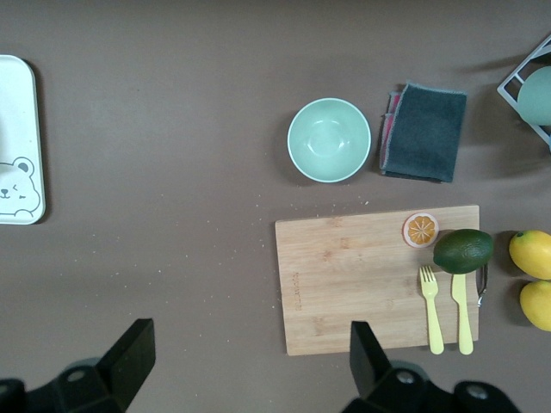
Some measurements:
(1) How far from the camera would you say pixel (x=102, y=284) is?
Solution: 0.576 meters.
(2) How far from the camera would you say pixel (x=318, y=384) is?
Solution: 0.596 meters.
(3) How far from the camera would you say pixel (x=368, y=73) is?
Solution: 0.514 meters.
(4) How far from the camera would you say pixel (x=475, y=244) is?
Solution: 0.475 meters.
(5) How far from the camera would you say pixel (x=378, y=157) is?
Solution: 0.533 meters.
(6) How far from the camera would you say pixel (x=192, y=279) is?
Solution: 0.571 meters.
